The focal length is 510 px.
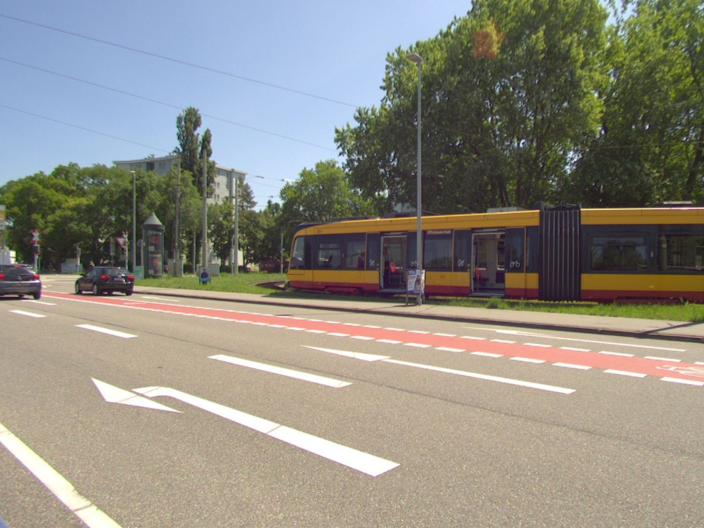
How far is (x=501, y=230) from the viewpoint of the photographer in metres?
17.9

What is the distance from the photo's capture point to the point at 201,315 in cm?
1538

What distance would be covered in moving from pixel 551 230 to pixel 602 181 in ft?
42.1

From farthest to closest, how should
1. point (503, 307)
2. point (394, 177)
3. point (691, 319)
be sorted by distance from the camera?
point (394, 177), point (503, 307), point (691, 319)

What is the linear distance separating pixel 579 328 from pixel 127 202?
254 ft

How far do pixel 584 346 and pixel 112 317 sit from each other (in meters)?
12.2

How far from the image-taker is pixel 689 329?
11.2 metres

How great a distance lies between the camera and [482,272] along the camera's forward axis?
68.1 ft

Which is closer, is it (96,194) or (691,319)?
(691,319)

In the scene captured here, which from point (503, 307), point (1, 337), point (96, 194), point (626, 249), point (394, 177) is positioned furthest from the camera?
point (96, 194)

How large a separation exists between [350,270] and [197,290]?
11.4m

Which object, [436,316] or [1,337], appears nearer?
[1,337]

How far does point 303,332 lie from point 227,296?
14.8 meters

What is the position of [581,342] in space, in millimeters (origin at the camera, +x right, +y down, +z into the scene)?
(4570, 1513, 9856)

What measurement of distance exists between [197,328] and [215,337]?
174cm

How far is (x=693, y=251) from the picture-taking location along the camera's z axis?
17.6 m

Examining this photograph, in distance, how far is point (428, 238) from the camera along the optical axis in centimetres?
1954

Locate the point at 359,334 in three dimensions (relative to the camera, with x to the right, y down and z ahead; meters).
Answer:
(0.17, 1.45, 10.81)

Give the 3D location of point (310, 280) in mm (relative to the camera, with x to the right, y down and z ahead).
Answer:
(-1873, 743, 23462)

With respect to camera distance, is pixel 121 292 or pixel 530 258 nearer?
pixel 530 258

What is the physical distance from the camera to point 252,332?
11.1m

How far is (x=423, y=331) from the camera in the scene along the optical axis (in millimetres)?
11645

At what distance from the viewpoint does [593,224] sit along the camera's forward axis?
16267 mm
